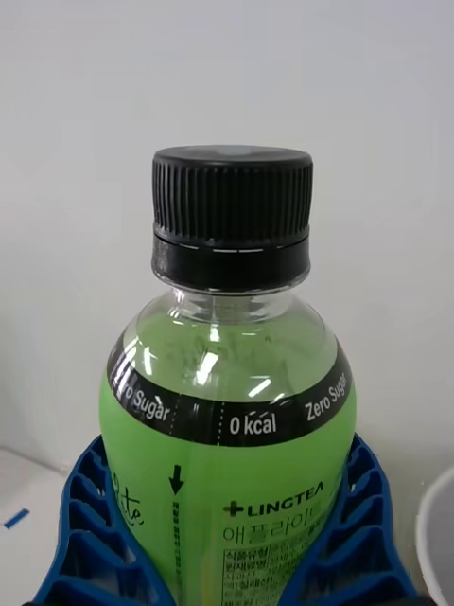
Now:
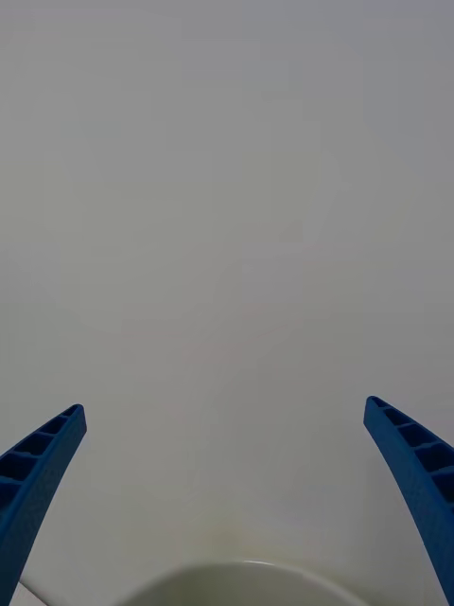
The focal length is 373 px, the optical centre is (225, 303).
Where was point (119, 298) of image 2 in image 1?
[134, 251]
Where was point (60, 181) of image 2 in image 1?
[84, 174]
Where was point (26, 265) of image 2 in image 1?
[64, 235]
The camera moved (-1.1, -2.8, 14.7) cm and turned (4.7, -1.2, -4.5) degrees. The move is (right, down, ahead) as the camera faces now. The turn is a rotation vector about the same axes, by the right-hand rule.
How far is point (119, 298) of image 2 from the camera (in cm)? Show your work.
Match in image 1: (134, 251)
Lens distortion: small
Without the rotation = (134, 251) rotated by (-4.7, 1.2, 4.5) degrees = (146, 275)
Parallax in x = 146 - 119 = 27 px
Pixels from centre = 146 - 225 = -79 px
Depth = (focal length * move right - pixels from centre * move ahead) / parallax = (373 * (-1.1) - (-79) * 14.7) / 27 = (-410.3 - (-1161.3)) / 27 = 751 / 27 = 27.8 cm
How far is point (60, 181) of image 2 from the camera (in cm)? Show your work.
Match in image 1: (84, 174)
Lens distortion: small
Without the rotation = (84, 174) rotated by (-4.7, 1.2, 4.5) degrees = (105, 198)
Parallax in x = 105 - 60 = 45 px
Pixels from centre = 105 - 225 = -120 px
Depth = (focal length * move right - pixels from centre * move ahead) / parallax = (373 * (-1.1) - (-120) * 14.7) / 45 = (-410.3 - (-1764)) / 45 = 1353.7 / 45 = 30.1 cm
